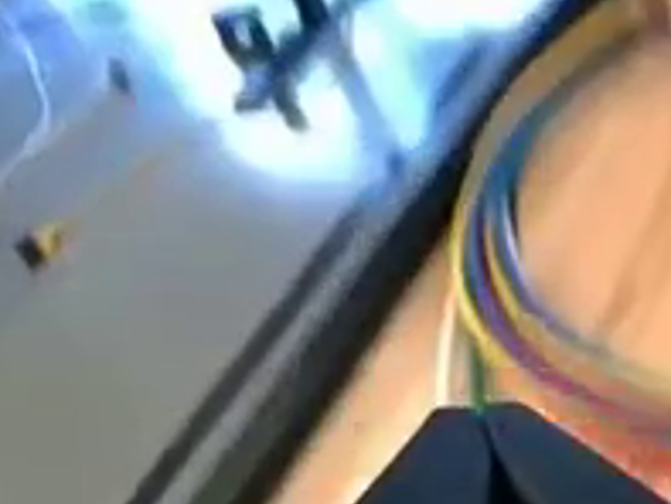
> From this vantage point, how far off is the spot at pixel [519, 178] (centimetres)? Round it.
Roughly 52cm.
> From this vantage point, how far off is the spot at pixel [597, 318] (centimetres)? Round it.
Roughly 42cm.
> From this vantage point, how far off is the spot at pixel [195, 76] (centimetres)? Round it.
Roughly 333cm.
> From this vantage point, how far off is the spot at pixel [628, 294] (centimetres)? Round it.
Roughly 43cm.
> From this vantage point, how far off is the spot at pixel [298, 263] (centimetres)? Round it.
Roughly 223cm.
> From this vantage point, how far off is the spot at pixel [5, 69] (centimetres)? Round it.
Roughly 414cm.
